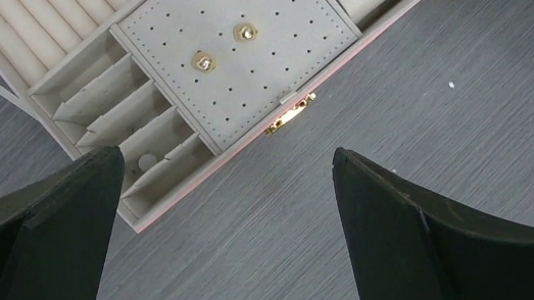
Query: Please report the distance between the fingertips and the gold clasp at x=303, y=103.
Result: 10 cm
